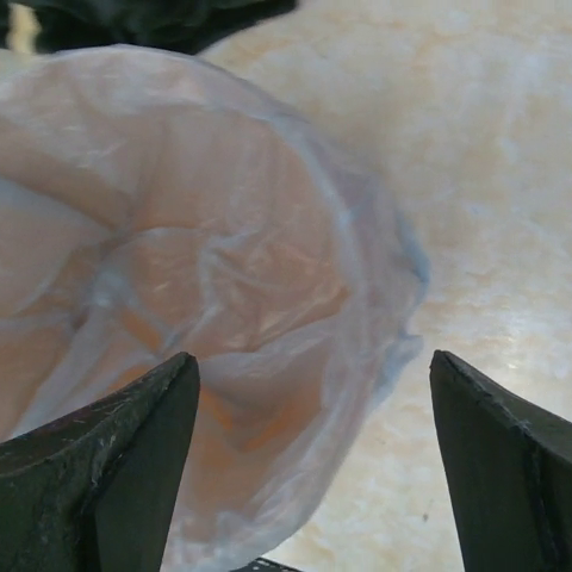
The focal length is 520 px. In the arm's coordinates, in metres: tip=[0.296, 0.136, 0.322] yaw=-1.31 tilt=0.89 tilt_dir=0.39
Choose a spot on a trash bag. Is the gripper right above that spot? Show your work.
Trash bag: at (132, 221)
Where the gripper would land: (343, 340)
Offset right in the image ≈ -0.158 m
Offset up in the image ≈ 0.070 m
Image right, in the arm's axes = (cos(yaw), sin(yaw)) = (cos(-1.31), sin(-1.31)) = (0.258, -0.966)
Image up, in the arm's axes = (-sin(yaw), cos(yaw)) = (0.966, 0.258)
Move = offset right × image right + offset up × image up = -0.158 × (0.258, -0.966) + 0.070 × (0.966, 0.258) = (0.027, 0.171) m
Target = tip + move = (0.296, 0.136) + (0.027, 0.171) = (0.323, 0.307) m
Distance to move = √(0.027² + 0.171²) = 0.173 m
Lined up (within 0.02 m)? 0.173 ≥ 0.02, so no
